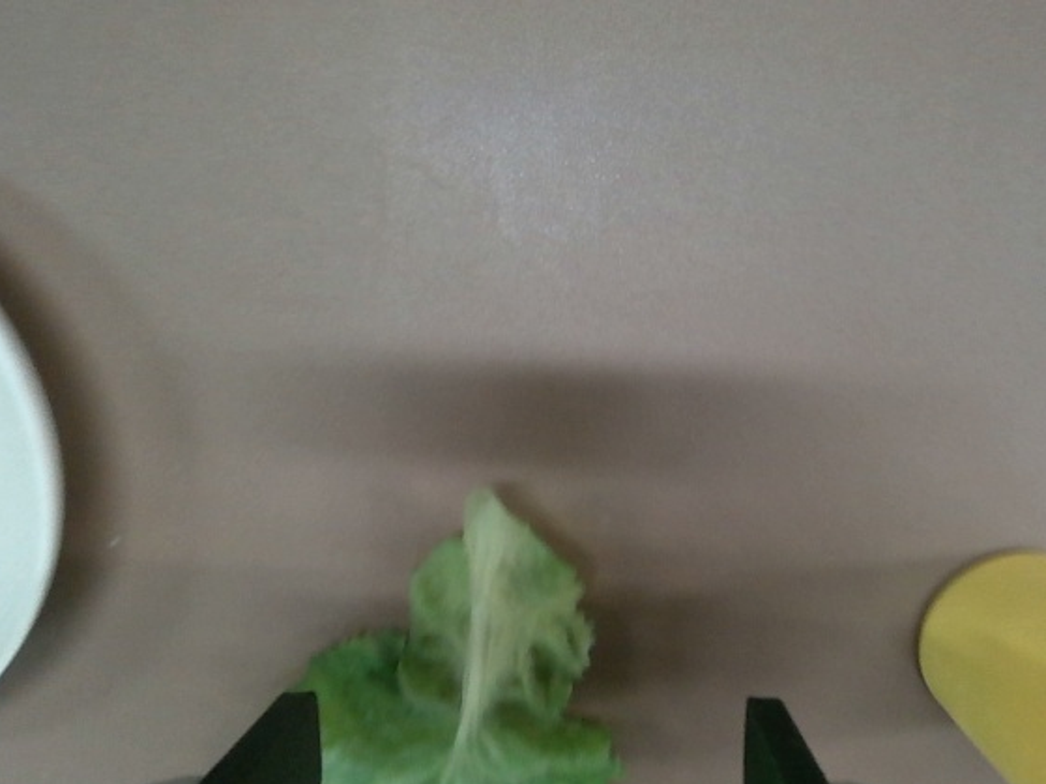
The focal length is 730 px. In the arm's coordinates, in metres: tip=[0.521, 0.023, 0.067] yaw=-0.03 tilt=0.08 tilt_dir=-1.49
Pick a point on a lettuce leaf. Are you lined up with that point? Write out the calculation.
Lettuce leaf: pixel (463, 777)
Spot straight below the gripper: (547, 607)
Gap right in the image ≈ -0.028 m
Gap up in the image ≈ -0.057 m
Image right, in the arm's axes = (cos(yaw), sin(yaw)) = (cos(-0.03), sin(-0.03)) = (1.000, -0.030)
Image up, in the arm's axes = (-sin(yaw), cos(yaw)) = (0.030, 1.000)
Move = gap right × image right + gap up × image up = -0.028 × (1.000, -0.030) + (-0.057) × (0.030, 1.000) = (-0.030, -0.056) m
Target = tip + move = (0.521, 0.023) + (-0.030, -0.056) = (0.491, -0.033) m
Distance to move = √((-0.030)² + (-0.056)²) = 0.064 m
Lined up (within 0.02 m)? 0.064 ≥ 0.02, so no
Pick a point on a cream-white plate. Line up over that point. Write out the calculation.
Cream-white plate: pixel (23, 466)
Spot straight below the gripper: (547, 607)
Gap right in the image ≈ -0.157 m
Gap up in the image ≈ 0.046 m
Image right, in the arm's axes = (cos(yaw), sin(yaw)) = (cos(-0.03), sin(-0.03)) = (1.000, -0.030)
Image up, in the arm's axes = (-sin(yaw), cos(yaw)) = (0.030, 1.000)
Move = gap right × image right + gap up × image up = -0.157 × (1.000, -0.030) + 0.046 × (0.030, 1.000) = (-0.156, 0.051) m
Target = tip + move = (0.521, 0.023) + (-0.156, 0.051) = (0.365, 0.074) m
Distance to move = √((-0.156)² + 0.051²) = 0.164 m
Already lined up (within 0.02 m)? 0.164 ≥ 0.02, so no
